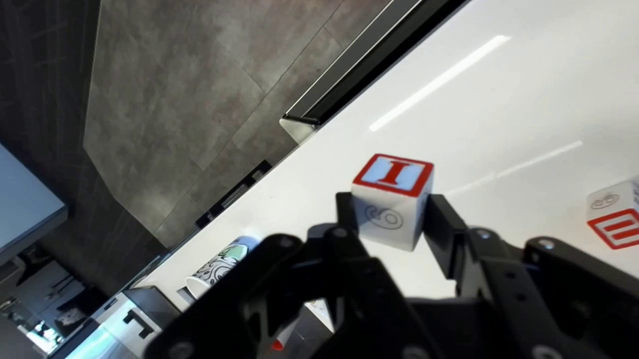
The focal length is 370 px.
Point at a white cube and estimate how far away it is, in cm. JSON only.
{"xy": [391, 188], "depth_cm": 15.7}
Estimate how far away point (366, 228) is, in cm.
17.1
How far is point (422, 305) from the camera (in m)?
0.09
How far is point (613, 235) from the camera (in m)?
0.25
